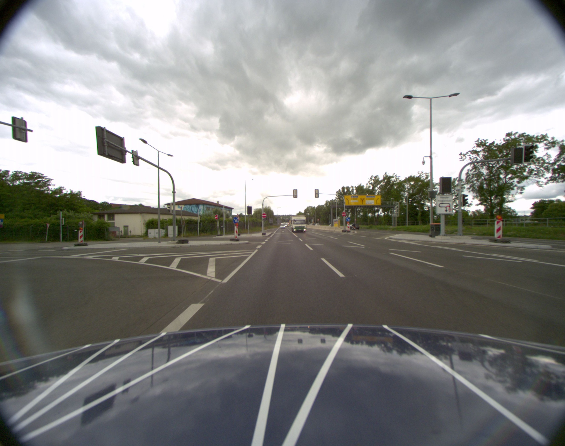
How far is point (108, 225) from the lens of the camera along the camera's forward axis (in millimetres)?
33486

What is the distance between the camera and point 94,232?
1236 inches

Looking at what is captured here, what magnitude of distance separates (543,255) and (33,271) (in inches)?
838

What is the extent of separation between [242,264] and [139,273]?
3.75m

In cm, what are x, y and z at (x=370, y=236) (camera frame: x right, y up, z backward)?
(906, -119, -2058)

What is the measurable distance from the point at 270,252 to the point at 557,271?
10730 millimetres

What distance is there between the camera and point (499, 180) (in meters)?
32.9

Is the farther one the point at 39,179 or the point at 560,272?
the point at 39,179

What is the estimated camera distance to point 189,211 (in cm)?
6584

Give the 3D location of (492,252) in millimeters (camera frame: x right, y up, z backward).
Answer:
(9977, -1297, -9451)

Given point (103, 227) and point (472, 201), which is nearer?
point (103, 227)

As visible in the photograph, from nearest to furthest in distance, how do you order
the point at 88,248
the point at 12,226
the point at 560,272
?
1. the point at 560,272
2. the point at 88,248
3. the point at 12,226

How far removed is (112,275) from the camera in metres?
7.15

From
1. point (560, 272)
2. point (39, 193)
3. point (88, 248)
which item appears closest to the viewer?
point (560, 272)

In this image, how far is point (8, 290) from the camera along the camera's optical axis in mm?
5628

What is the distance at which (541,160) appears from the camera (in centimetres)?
2633

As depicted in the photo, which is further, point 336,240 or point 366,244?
point 336,240

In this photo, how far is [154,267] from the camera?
830 cm

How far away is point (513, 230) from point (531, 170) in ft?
50.2

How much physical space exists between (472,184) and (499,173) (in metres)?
3.57

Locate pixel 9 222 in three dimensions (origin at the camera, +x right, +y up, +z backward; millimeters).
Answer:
(-38588, 365, -27949)

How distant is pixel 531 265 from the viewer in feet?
21.6

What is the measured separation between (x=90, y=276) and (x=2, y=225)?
37.1m
